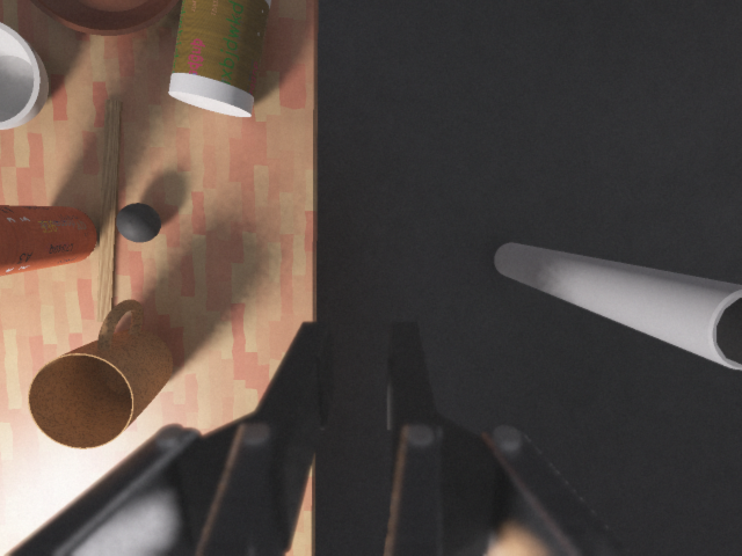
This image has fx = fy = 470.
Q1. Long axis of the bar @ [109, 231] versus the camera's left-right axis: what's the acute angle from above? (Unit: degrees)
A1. 83°.

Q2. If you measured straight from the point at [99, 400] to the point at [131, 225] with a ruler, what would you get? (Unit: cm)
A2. 17.1 cm.

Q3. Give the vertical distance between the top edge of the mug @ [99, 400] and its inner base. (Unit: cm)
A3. 9.3 cm.

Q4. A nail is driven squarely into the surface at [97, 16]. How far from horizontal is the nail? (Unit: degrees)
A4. 65°.

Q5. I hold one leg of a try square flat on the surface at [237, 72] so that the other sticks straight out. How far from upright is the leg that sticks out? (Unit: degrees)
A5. 45°.

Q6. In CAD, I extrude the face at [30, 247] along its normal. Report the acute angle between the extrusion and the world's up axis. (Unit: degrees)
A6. 90°.

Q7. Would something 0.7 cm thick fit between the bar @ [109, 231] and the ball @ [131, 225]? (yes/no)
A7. Yes.

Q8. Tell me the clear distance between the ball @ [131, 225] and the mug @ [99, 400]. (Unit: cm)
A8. 5.3 cm.

